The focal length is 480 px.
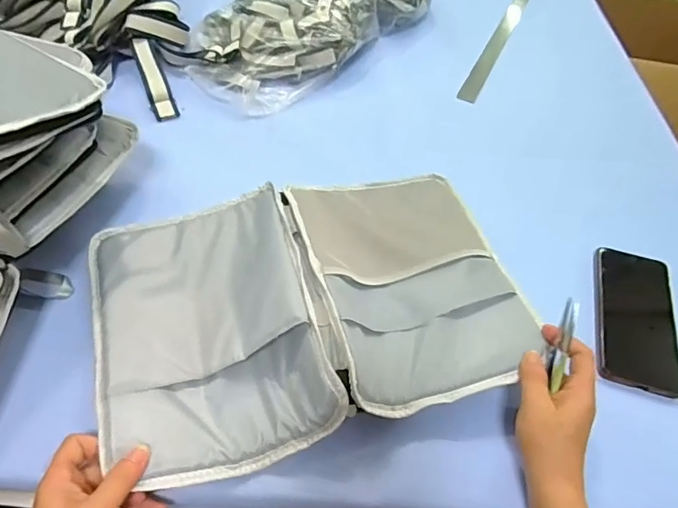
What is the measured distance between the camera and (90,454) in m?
0.367

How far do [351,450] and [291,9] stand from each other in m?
0.652

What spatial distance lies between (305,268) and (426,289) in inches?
5.05

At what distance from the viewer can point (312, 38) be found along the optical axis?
72.6 cm

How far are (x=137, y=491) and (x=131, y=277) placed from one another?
0.679ft

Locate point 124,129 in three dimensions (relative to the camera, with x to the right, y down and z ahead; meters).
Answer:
(-0.250, -0.144, 0.558)

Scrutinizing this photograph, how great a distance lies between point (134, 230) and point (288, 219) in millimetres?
171

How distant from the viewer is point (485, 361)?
0.439 metres

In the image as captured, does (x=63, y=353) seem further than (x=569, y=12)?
No

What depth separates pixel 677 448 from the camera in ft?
1.549

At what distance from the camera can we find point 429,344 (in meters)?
0.456

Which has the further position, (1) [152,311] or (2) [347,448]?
(1) [152,311]

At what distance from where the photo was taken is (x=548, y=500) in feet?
1.200

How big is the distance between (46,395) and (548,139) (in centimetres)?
73.7

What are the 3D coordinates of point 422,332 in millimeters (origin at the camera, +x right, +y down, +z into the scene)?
(81, 77, 464)

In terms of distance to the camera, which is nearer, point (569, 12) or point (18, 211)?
point (18, 211)

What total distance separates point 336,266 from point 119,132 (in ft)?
0.994

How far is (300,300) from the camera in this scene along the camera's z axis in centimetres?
43.6

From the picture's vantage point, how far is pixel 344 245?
508mm

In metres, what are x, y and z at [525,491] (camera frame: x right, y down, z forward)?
(0.156, 0.199, 0.400)

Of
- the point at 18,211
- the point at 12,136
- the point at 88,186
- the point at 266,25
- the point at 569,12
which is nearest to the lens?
the point at 12,136

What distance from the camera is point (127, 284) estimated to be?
476mm

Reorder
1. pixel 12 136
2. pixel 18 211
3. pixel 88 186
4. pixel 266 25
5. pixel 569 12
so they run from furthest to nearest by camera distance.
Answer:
pixel 569 12 → pixel 266 25 → pixel 88 186 → pixel 18 211 → pixel 12 136
